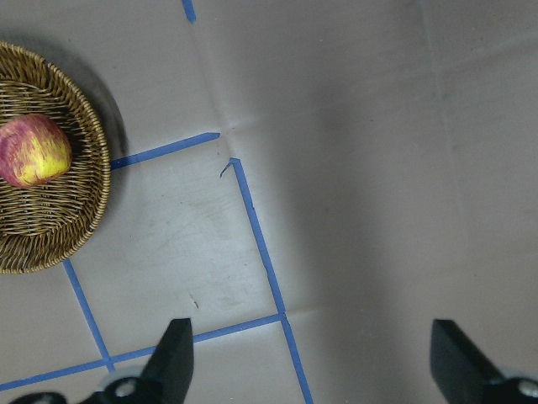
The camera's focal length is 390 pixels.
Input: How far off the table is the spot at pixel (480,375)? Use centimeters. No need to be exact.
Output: 36 centimeters
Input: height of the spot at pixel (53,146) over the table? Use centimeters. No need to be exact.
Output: 5 centimeters
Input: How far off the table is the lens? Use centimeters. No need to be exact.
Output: 45 centimeters
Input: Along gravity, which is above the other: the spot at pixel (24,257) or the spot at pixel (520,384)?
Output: The spot at pixel (520,384)
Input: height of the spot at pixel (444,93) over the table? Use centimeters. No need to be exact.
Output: 0 centimeters
